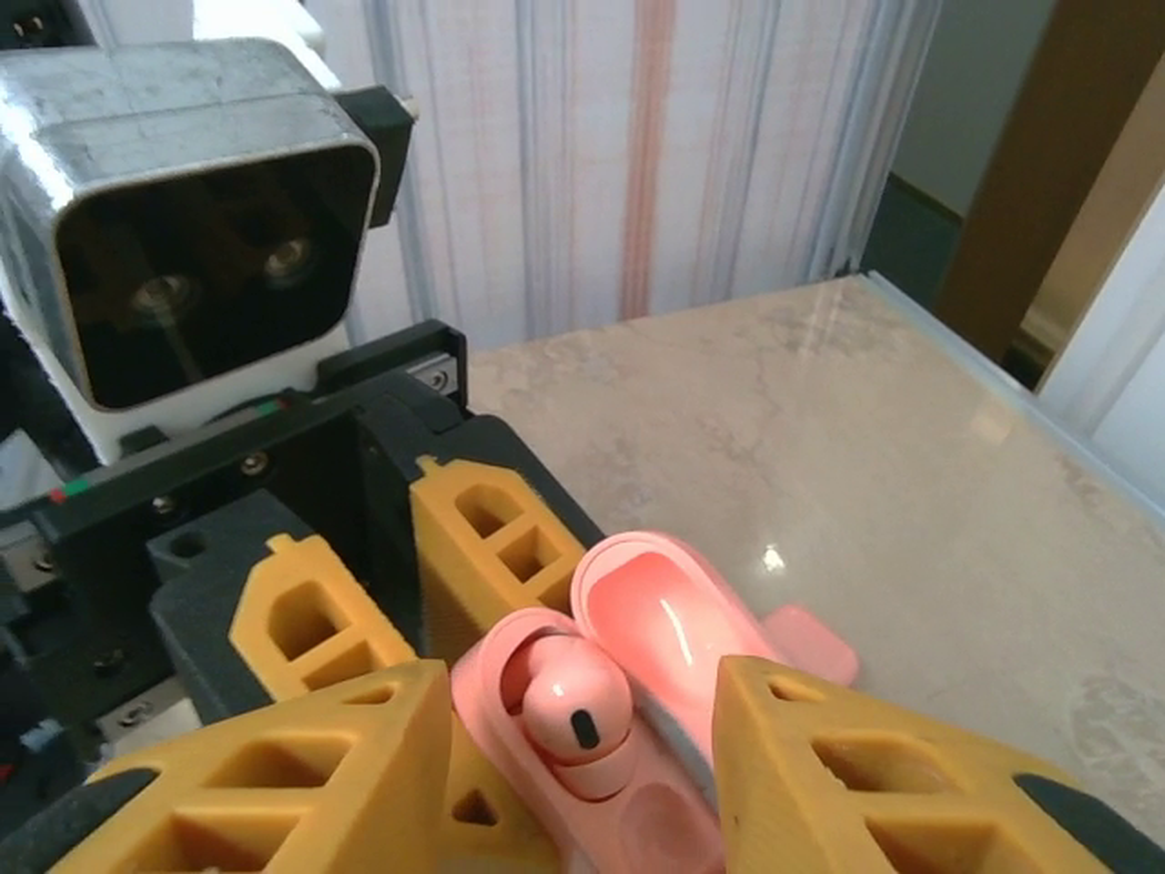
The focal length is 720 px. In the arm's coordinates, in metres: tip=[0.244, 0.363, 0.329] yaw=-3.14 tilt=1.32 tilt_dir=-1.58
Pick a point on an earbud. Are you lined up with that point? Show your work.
Earbud: pixel (576, 711)
Where the gripper would land if lowered vertically: (582, 704)
Gap right in the image: about -0.001 m
Gap up in the image: about 0.000 m
Image right, in the arm's axes = (cos(yaw), sin(yaw)) = (cos(-3.14), sin(-3.14)) = (-1.000, -0.002)
Image up, in the arm's axes = (-sin(yaw), cos(yaw)) = (0.002, -1.000)
Move = gap right * image right + gap up * image up = -0.001 * (-1.000, -0.002) + 0.000 * (0.002, -1.000) = (0.001, 0.000) m
Goal = tip + move = (0.244, 0.363) + (0.001, 0.000) = (0.245, 0.363) m
Length of the move = sqrt(0.001^2 + 0.000^2) = 0.001 m
Lined up (within 0.02 m)? 0.001 < 0.02, so yes
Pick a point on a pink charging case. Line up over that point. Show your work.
Pink charging case: pixel (652, 827)
Where the gripper would land if lowered vertically: (582, 704)
Gap right in the image: about 0.011 m
Gap up in the image: about -0.008 m
Image right, in the arm's axes = (cos(yaw), sin(yaw)) = (cos(-3.14), sin(-3.14)) = (-1.000, -0.002)
Image up, in the arm's axes = (-sin(yaw), cos(yaw)) = (0.002, -1.000)
Move = gap right * image right + gap up * image up = 0.011 * (-1.000, -0.002) + (-0.008) * (0.002, -1.000) = (-0.011, 0.008) m
Goal = tip + move = (0.244, 0.363) + (-0.011, 0.008) = (0.233, 0.371) m
Length of the move = sqrt((-0.011)^2 + 0.008^2) = 0.014 m
Lined up to begin with (within 0.02 m)? 0.014 < 0.02, so yes
